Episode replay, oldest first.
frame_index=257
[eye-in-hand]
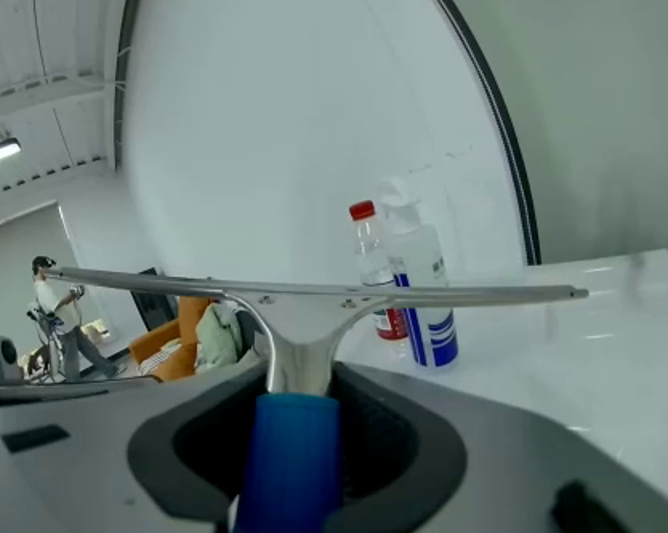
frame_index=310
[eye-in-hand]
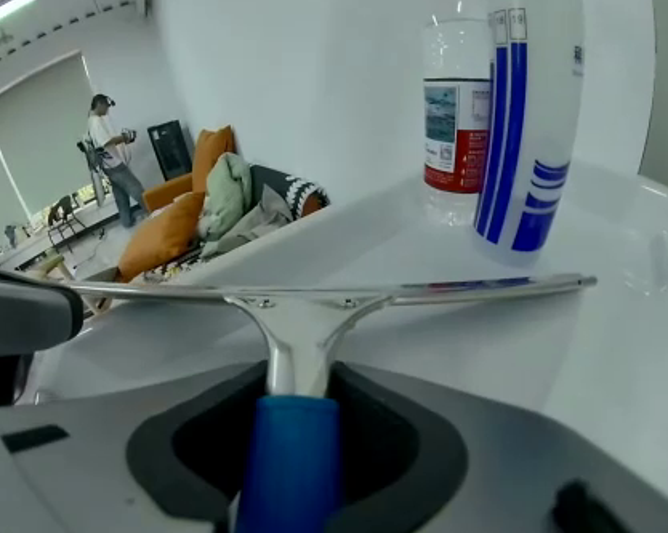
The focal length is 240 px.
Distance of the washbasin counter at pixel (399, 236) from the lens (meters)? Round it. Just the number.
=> 0.22
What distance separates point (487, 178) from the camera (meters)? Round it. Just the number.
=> 0.15
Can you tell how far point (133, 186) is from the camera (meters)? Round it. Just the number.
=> 2.19
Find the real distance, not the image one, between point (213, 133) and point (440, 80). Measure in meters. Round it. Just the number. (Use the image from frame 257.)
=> 0.76
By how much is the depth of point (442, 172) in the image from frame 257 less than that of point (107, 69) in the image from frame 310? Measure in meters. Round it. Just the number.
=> 1.34
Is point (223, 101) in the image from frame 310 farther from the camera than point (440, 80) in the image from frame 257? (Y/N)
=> Y.
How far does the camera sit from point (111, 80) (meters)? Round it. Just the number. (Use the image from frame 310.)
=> 1.81
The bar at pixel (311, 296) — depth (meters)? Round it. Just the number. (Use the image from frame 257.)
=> 0.12
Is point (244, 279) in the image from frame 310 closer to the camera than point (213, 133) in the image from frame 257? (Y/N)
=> Y.
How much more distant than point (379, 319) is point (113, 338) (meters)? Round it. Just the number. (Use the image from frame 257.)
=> 2.23
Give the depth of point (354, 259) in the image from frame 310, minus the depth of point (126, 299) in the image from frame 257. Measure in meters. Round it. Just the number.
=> -2.48
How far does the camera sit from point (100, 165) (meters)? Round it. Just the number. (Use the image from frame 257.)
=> 2.41
